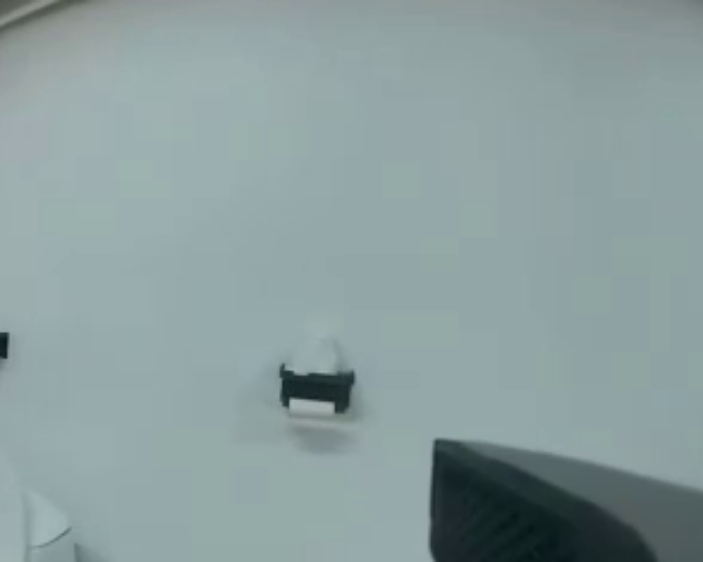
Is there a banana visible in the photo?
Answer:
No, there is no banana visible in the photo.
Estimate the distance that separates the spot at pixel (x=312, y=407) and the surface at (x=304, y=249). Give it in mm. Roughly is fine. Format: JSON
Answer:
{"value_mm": 373}
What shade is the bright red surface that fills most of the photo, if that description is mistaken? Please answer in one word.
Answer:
Grey
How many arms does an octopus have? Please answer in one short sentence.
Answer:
An octopus has eight arms.
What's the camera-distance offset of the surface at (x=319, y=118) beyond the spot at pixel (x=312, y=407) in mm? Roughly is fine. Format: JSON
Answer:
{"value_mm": 153}
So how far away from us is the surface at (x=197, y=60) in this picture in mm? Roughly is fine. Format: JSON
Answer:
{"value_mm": 945}
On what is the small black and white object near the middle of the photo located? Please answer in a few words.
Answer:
On a plain, pale surface
